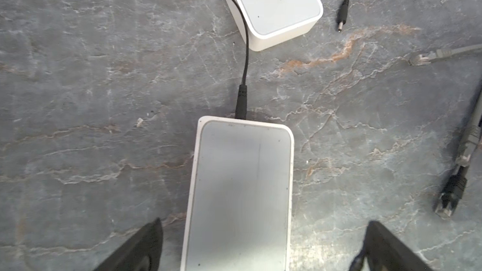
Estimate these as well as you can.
**Which side of the loose barrel plug at pixel 342,18, right or left in the camera view, faces away from the white switch at pixel 238,207? Answer in JSON.**
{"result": "right"}

**When the wrist drifts right in the image from above the loose barrel plug at pixel 342,18, is it going toward or away from the black barrel plug at pixel 241,99? Answer in JSON.**
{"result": "away from"}

**Relative to the loose barrel plug at pixel 342,18, does the white switch at pixel 238,207 belong to the background or the foreground of the shot? Answer in JSON.**
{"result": "the foreground"}

**Suppose a haze effect is added that grows stronger toward the top of the picture; which of the black barrel plug at pixel 241,99 or the white switch at pixel 238,207 looks hazier? Answer in JSON.**
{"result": "the black barrel plug"}

